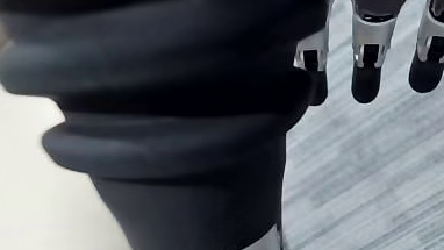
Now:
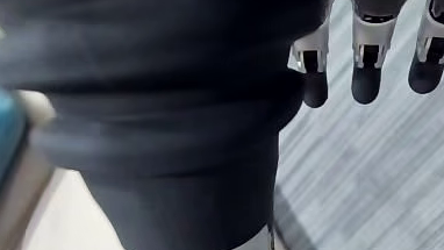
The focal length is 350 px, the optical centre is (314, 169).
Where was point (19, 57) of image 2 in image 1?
on the gripper
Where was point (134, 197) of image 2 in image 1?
on the gripper
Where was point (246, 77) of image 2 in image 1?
on the gripper
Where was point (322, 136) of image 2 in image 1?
hidden
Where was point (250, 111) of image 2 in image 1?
on the gripper
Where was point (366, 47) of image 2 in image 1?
on the gripper
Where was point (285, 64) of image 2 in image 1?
on the gripper
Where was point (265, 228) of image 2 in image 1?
on the gripper
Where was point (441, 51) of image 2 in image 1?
on the gripper
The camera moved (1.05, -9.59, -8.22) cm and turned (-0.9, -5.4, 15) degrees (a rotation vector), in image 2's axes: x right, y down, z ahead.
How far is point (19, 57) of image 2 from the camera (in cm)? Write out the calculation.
Same point in image 1: it moves with the camera, so can't triangulate
Depth by eye ≈ 4.9 cm
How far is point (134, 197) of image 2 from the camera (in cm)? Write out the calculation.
Same point in image 1: it moves with the camera, so can't triangulate
Depth by eye ≈ 5.8 cm
